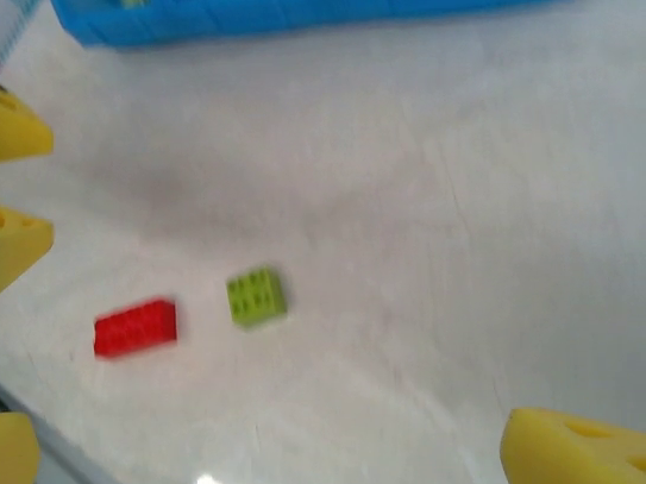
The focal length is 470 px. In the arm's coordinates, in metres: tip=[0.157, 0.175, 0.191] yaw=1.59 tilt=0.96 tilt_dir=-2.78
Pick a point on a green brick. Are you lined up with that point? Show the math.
Green brick: at (256, 297)
Spot straight below the gripper: (419, 454)
Offset right in the image ≈ -0.085 m
Offset up in the image ≈ 0.096 m
Image right, in the arm's axes = (cos(yaw), sin(yaw)) = (cos(1.59), sin(1.59)) = (-0.019, 1.000)
Image up, in the arm's axes = (-sin(yaw), cos(yaw)) = (-1.000, -0.019)
Move = offset right · image right + offset up · image up = -0.085 · (-0.019, 1.000) + 0.096 · (-1.000, -0.019) = (-0.094, -0.087) m
Target = tip + move = (0.157, 0.175) + (-0.094, -0.087) = (0.063, 0.088) m
Length of the move = √((-0.094)² + (-0.087)²) = 0.128 m
Lined up (within 0.02 m)? 0.128 ≥ 0.02, so no
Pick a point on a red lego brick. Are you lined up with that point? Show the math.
Red lego brick: at (142, 327)
Spot straight below the gripper: (419, 454)
Offset right in the image ≈ -0.179 m
Offset up in the image ≈ 0.088 m
Image right, in the arm's axes = (cos(yaw), sin(yaw)) = (cos(1.59), sin(1.59)) = (-0.019, 1.000)
Image up, in the arm's axes = (-sin(yaw), cos(yaw)) = (-1.000, -0.019)
Move = offset right · image right + offset up · image up = -0.179 · (-0.019, 1.000) + 0.088 · (-1.000, -0.019) = (-0.085, -0.181) m
Target = tip + move = (0.157, 0.175) + (-0.085, -0.181) = (0.072, -0.006) m
Length of the move = √((-0.085)² + (-0.181)²) = 0.200 m
Lined up (within 0.02 m)? 0.200 ≥ 0.02, so no
